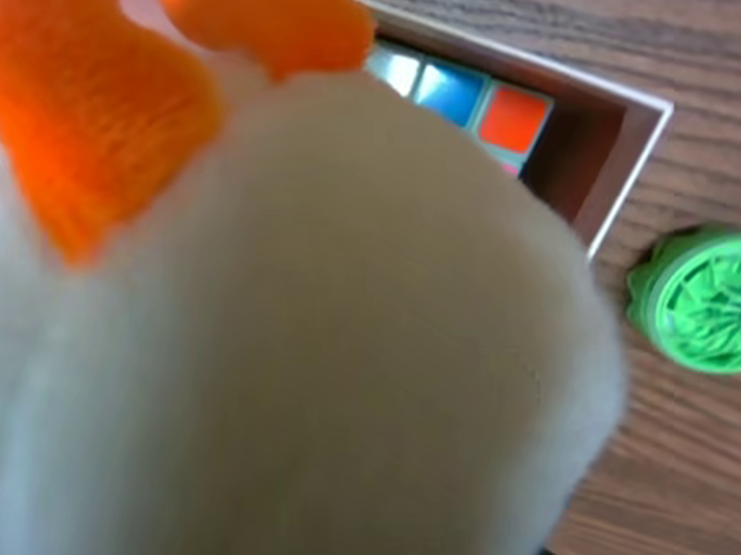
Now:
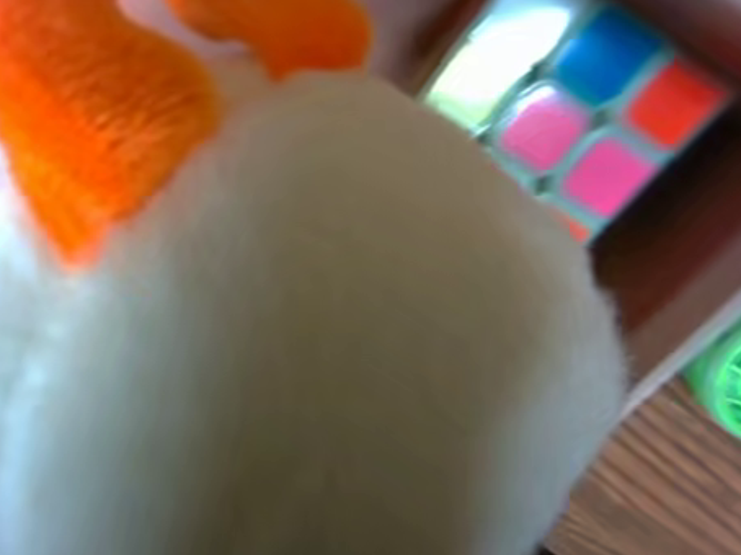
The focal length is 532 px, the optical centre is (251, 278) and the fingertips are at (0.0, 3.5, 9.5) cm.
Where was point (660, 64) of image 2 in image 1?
[491, 94]
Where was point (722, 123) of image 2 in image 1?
[550, 123]
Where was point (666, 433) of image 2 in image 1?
[646, 381]
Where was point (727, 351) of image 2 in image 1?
[657, 296]
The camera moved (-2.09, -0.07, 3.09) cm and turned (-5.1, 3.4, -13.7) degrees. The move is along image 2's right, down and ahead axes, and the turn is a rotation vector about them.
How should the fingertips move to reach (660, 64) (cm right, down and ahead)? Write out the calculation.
Same point in image 1: (491, 94)
Lens distortion: small
Without the rotation = (491, 94) rotated by (5.1, -3.4, 13.7) degrees = (503, 105)
Parallax in x = 503 - 660 = -157 px
Pixels from centre = 503 - 251 = 252 px
Depth = (focal length · move right - pixels from centre · move ahead) / parallax = (532 · (-2.09) - 252 · 3.09) / (-157) = (-1111.88 - 778.68) / (-157) = -1890.56 / (-157) = 12.0 cm
Right of the camera ≈ 9.4 cm
Down from the camera ≈ -4.9 cm
Offset = (right, down, depth) - fingertips = (9.4, -4.9, 12.0) - (0.0, 3.5, 9.5) = (9.4, -8.4, 2.5) cm
Would closing now pinch that exact spot? no
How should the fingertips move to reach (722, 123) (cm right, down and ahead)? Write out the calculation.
Same point in image 1: (550, 123)
Lens distortion: small
Without the rotation = (550, 123) rotated by (5.1, -3.4, 13.7) degrees = (550, 149)
Parallax in x = 550 - 722 = -172 px
Pixels from centre = 550 - 251 = 299 px
Depth = (focal length · move right - pixels from centre · move ahead) / parallax = (532 · (-2.09) - 299 · 3.09) / (-172) = (-1111.88 - 923.91) / (-172) = -2035.79 / (-172) = 11.8 cm
Right of the camera ≈ 10.6 cm
Down from the camera ≈ -3.5 cm
Offset = (right, down, depth) - fingertips = (10.6, -3.5, 11.8) - (0.0, 3.5, 9.5) = (10.6, -7.0, 2.3) cm
Would closing now pinch that exact spot? no
